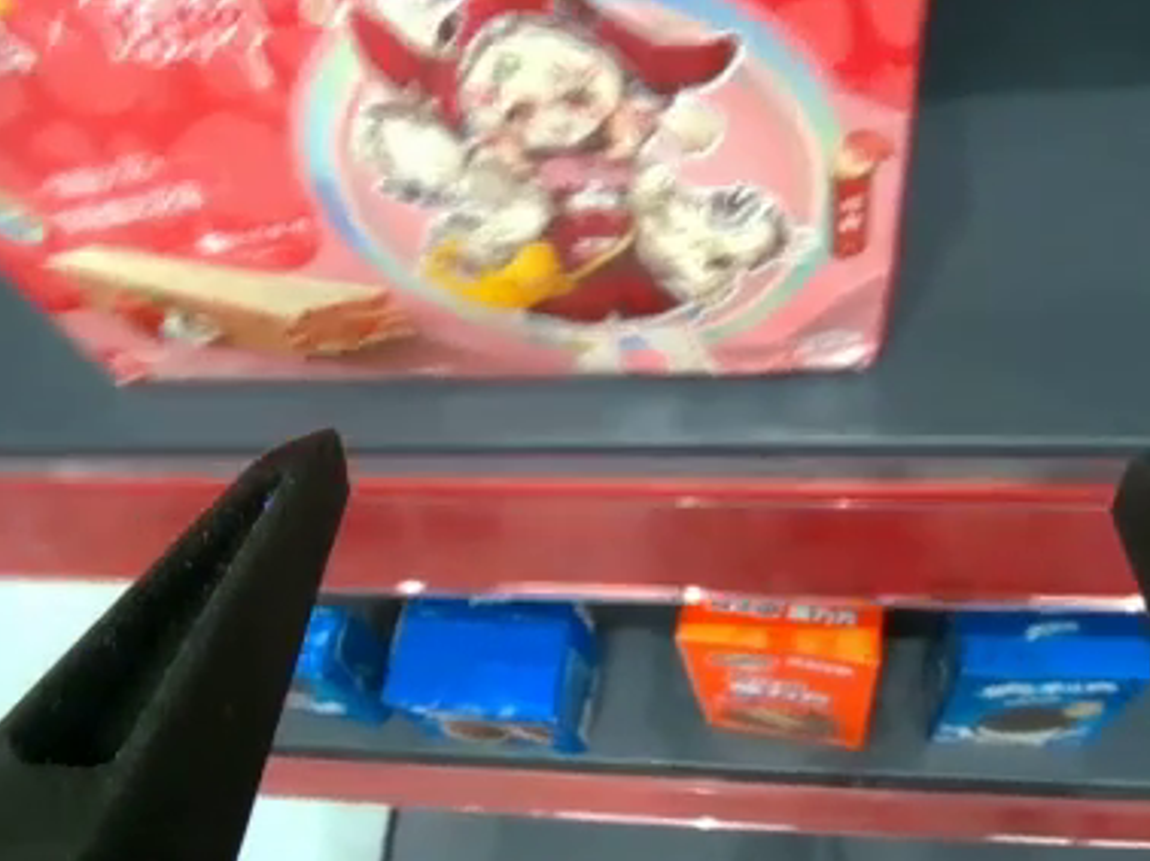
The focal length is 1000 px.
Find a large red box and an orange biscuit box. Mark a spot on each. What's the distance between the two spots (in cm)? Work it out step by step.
Large red box: pixel (342, 171), depth: about 20.7 cm
Orange biscuit box: pixel (783, 655), depth: about 50.9 cm
Gap in the image plane: about 18.9 cm
Depth gap = 50.9 - 20.7 = 30.2 cm
Distance = sqrt(gap in the image plane^2 + depth gap^2) = sqrt(18.9^2 + 30.2^2) = 35.6 cm
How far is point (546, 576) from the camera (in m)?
0.289
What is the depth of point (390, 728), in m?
0.672
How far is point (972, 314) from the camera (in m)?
0.272
